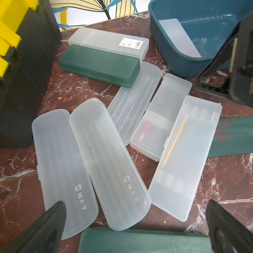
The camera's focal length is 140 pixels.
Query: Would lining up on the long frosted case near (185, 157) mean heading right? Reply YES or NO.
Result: YES.
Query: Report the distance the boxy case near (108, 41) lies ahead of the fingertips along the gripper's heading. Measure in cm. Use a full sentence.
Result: Ignoring sideways offset, the boxy case near (108, 41) is ahead of the fingertips along the gripper's pointing direction by 36.4 cm.
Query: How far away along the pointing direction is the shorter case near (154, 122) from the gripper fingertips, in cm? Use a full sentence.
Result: The approach depth from the fingertips to the shorter case near (154, 122) is about 20.4 cm.
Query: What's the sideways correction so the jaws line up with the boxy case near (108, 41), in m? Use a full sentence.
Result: Relative to the jaws, the side-to-side position of the boxy case near (108, 41) is 0.070 m to the left.
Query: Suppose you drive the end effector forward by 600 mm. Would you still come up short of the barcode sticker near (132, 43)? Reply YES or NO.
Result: NO.
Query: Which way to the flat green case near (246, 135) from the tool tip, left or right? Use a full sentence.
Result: To grasp the flat green case near (246, 135), the jaws have to slide right.
